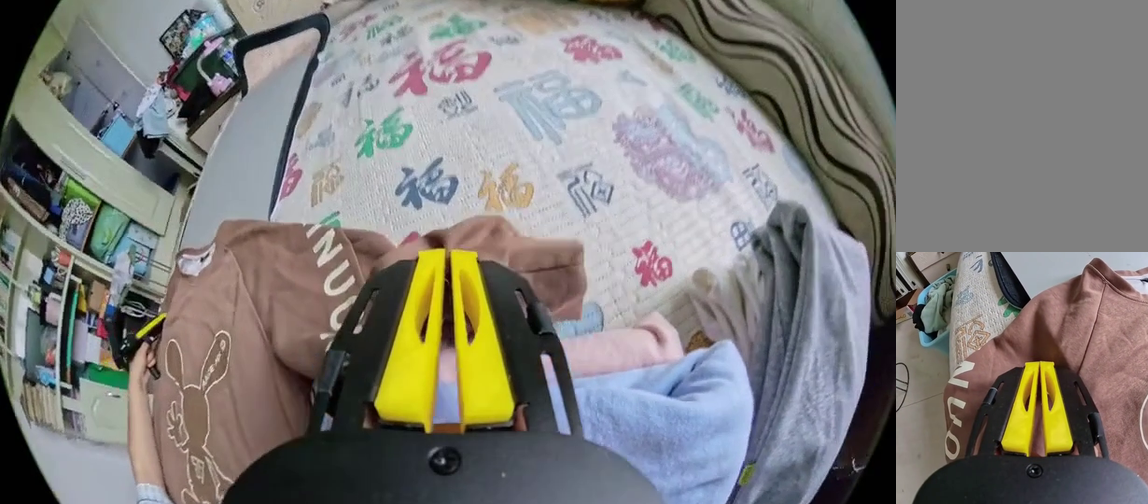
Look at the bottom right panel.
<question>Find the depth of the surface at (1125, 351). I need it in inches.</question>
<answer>The depth is 5.3 inches.</answer>
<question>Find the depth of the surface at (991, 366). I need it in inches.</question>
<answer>The depth is 7.2 inches.</answer>
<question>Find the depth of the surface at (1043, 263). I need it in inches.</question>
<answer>The depth is 9.2 inches.</answer>
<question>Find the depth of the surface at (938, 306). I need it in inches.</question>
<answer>The depth is 19.7 inches.</answer>
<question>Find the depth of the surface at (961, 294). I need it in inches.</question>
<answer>The depth is 11.5 inches.</answer>
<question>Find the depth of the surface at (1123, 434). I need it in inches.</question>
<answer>The depth is 4.4 inches.</answer>
